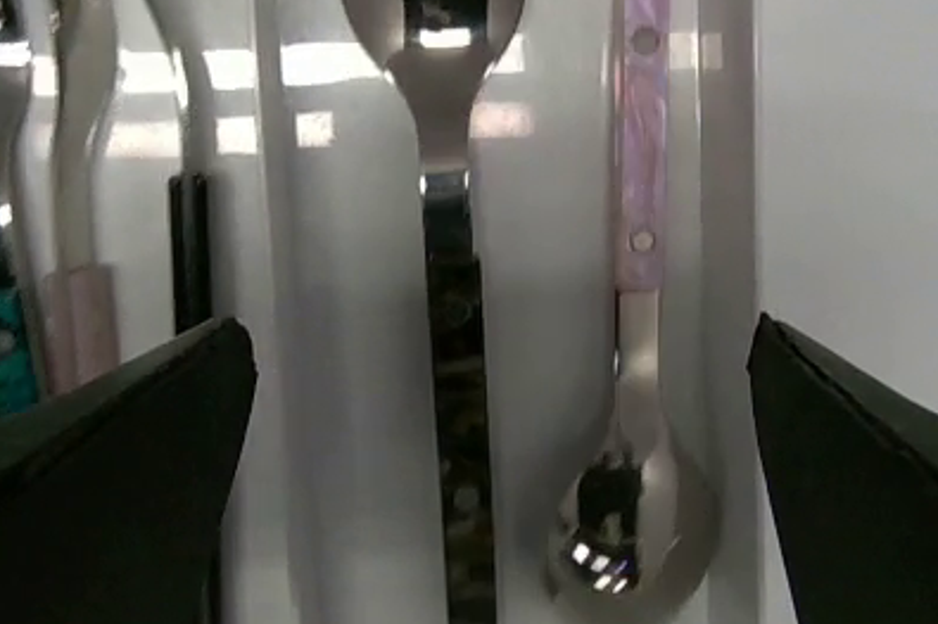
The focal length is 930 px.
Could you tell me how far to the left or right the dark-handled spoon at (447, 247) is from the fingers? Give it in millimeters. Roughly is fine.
left 15 millimeters
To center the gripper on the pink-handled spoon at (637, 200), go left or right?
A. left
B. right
B.
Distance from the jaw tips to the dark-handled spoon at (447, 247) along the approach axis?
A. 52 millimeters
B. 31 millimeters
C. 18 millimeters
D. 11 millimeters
A.
